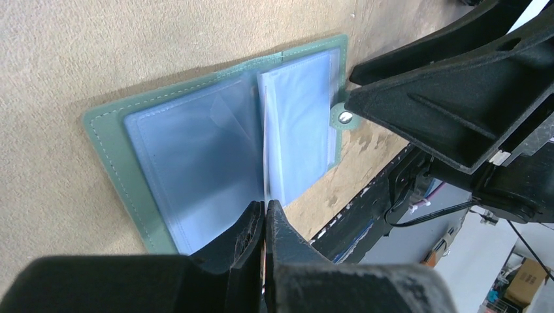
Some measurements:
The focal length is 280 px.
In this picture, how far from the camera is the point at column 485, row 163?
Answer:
~0.330 meters.
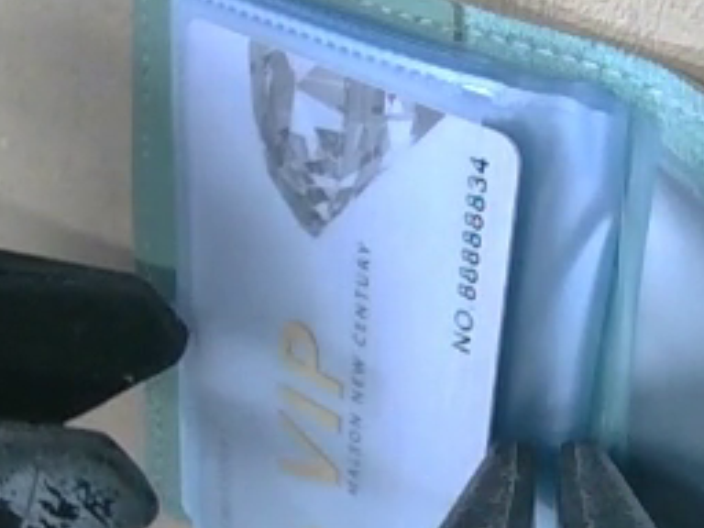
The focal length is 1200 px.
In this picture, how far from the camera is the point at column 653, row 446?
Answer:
~0.133 meters.
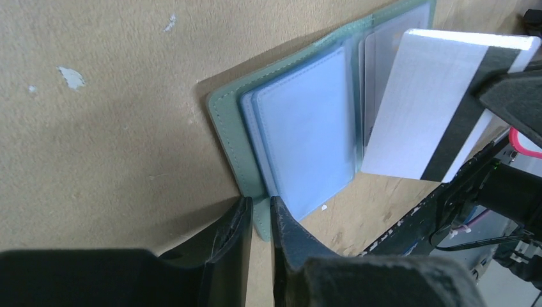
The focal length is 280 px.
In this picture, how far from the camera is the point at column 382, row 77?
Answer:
~0.168 meters.
